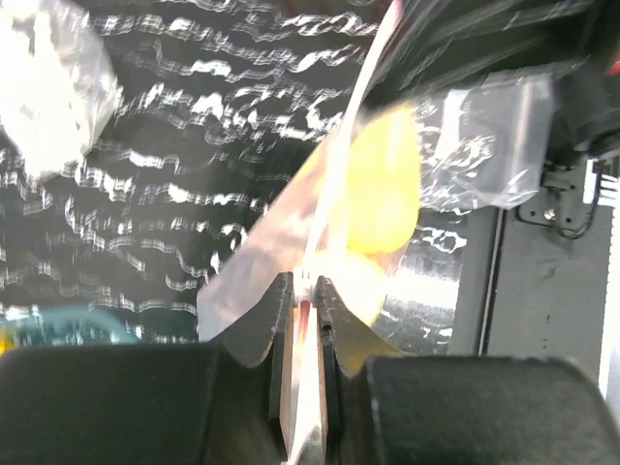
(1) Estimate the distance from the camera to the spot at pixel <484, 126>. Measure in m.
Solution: About 0.452 metres
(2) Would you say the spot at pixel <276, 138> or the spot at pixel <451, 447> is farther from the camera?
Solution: The spot at pixel <276, 138>
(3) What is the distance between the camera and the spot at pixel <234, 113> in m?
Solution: About 0.489 metres
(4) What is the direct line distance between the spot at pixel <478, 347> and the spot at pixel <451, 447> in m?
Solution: About 0.448 metres
